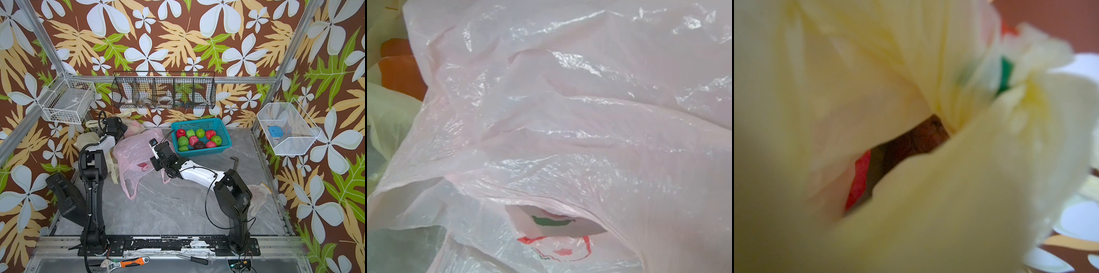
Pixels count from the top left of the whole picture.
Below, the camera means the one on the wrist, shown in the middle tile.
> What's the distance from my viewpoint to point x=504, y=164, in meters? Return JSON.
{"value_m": 0.17}
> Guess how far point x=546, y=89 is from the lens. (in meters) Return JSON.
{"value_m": 0.17}
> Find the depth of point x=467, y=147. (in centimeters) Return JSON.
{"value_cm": 18}
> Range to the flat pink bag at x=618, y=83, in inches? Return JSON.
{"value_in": 6}
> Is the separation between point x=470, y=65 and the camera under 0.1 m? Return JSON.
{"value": false}
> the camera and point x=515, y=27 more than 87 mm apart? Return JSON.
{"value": true}
